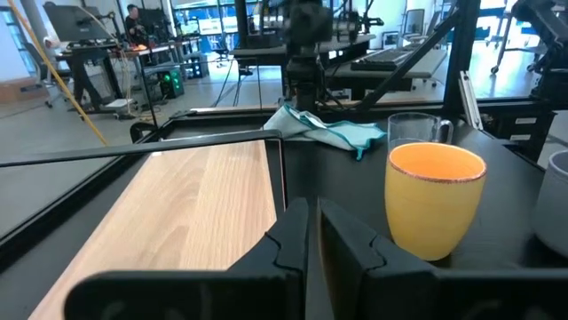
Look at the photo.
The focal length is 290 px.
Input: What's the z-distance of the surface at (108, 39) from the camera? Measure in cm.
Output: Somewhere near 354.5 cm.
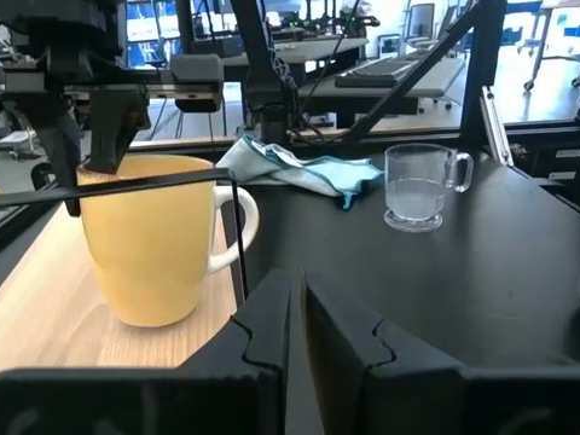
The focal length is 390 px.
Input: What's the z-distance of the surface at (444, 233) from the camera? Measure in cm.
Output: Somewhere near 45.7 cm.
